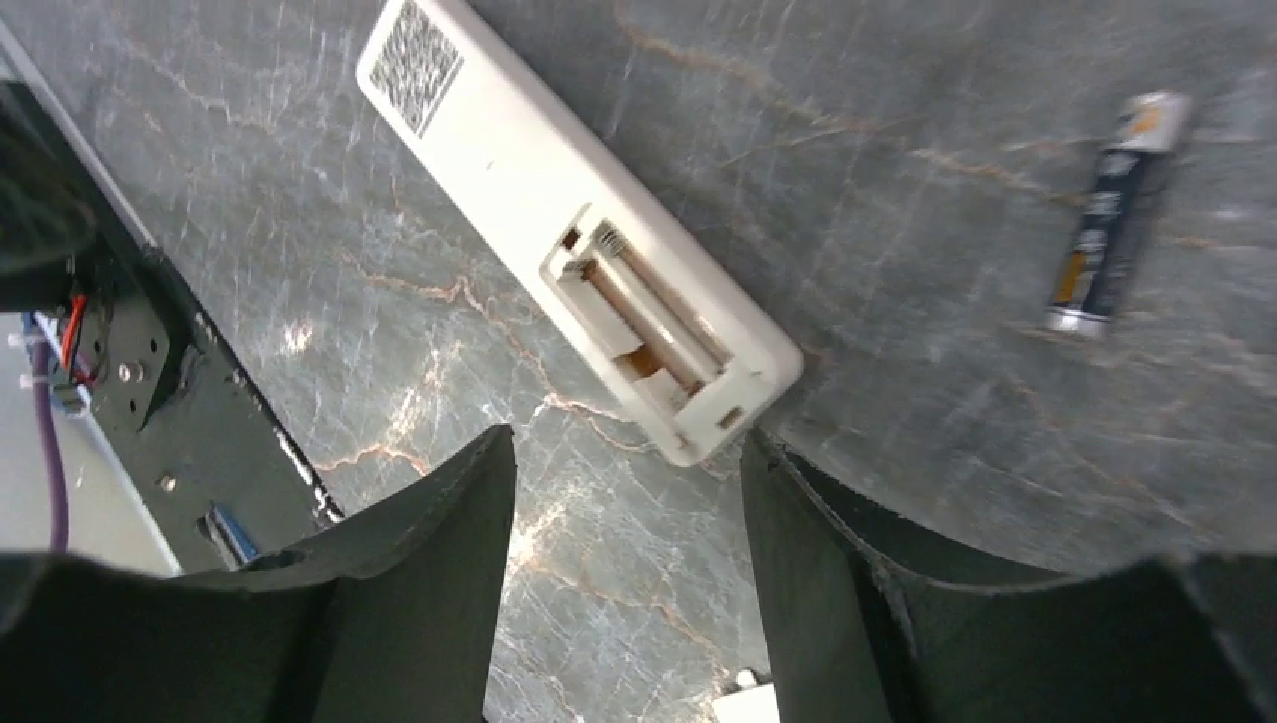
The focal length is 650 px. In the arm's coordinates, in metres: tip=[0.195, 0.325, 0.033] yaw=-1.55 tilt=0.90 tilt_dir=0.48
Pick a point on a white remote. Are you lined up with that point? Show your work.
White remote: pixel (676, 338)
Going straight down, the gripper lands at: (641, 432)
Gap right in the image: about 0.005 m
Gap up in the image: about 0.023 m
Image right, in the arm's axes = (cos(yaw), sin(yaw)) = (cos(-1.55), sin(-1.55)) = (0.021, -1.000)
Image up, in the arm's axes = (-sin(yaw), cos(yaw)) = (1.000, 0.021)
Move = gap right * image right + gap up * image up = 0.005 * (0.021, -1.000) + 0.023 * (1.000, 0.021) = (0.023, -0.005) m
New position = tip + move = (0.195, 0.325) + (0.023, -0.005) = (0.218, 0.320) m
Length of the move = sqrt(0.023^2 + (-0.005)^2) = 0.024 m
Lined up (within 0.02 m)? 0.024 >= 0.02, so no
